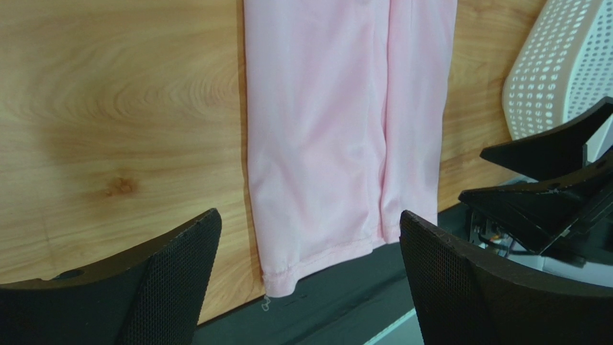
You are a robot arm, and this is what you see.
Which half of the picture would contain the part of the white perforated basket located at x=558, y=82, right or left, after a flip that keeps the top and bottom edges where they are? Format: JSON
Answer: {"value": "left"}
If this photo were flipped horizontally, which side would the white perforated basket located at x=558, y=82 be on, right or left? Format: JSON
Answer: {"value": "left"}
